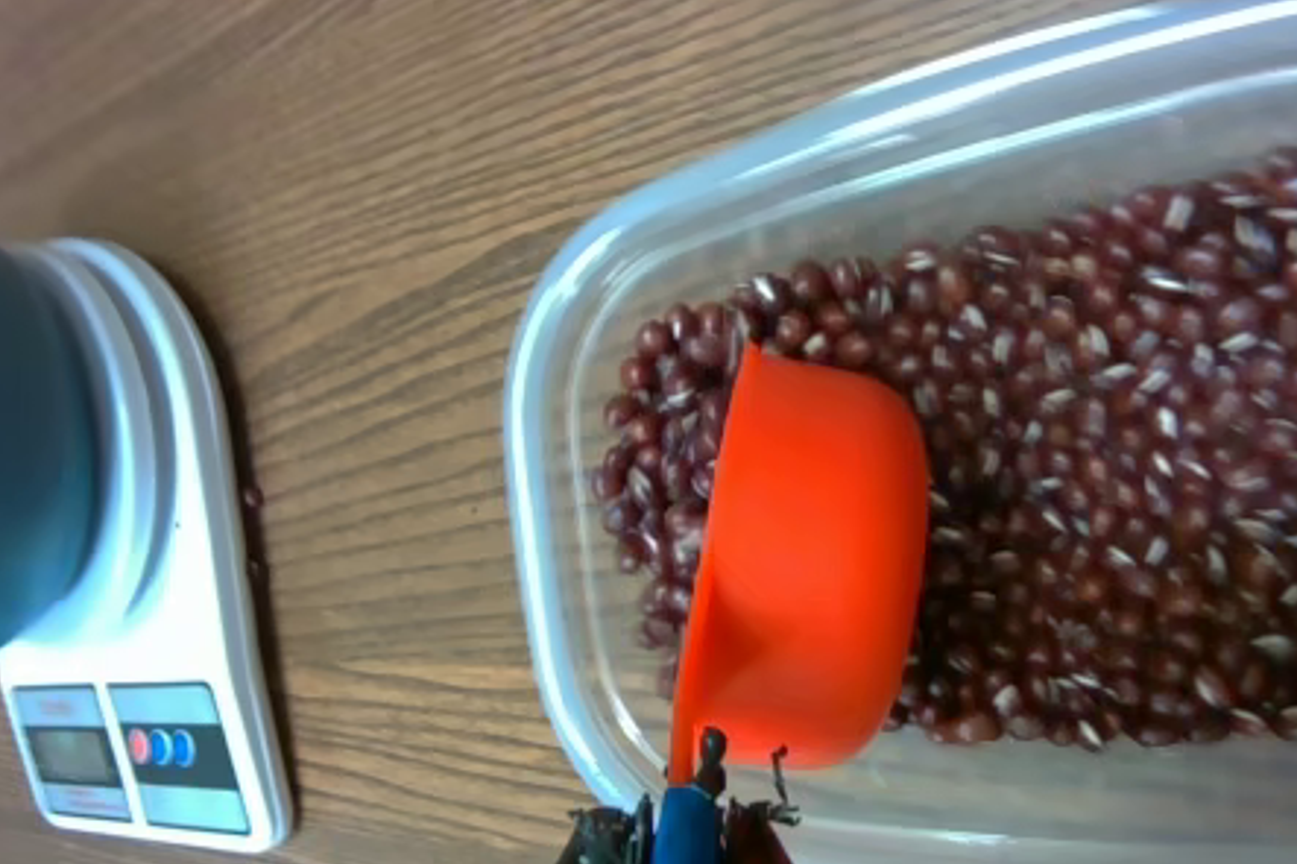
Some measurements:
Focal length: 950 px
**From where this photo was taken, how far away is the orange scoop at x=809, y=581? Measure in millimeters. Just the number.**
122

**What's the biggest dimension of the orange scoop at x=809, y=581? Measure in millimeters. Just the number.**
55

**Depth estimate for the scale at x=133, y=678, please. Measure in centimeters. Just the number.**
33.6

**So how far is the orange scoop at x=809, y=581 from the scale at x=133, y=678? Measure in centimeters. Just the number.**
30.9

